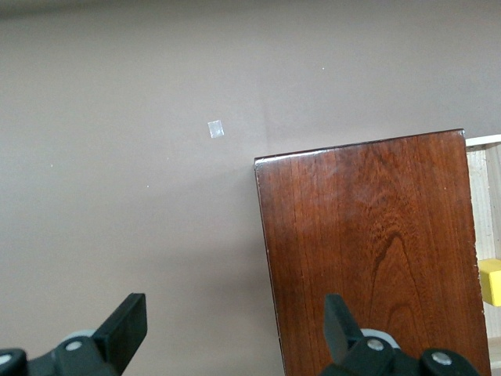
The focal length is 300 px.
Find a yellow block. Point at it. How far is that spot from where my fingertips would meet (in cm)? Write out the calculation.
Where the fingertips would meet: at (233, 306), depth ≈ 16.4 cm
Yellow block: at (489, 266), depth ≈ 43.5 cm
Forward = object depth - fingertip depth = 43.5 - 16.4 = 27.1 cm
Right of the fingertips ≈ 35.3 cm
Down from the fingertips ≈ 4.7 cm
Distance = √(forward² + right² + down²) = √(27.1² + 35.3² + 4.7²) = 44.8 cm
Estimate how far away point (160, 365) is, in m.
0.584
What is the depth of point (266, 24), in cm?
55.6
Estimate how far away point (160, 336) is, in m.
0.582
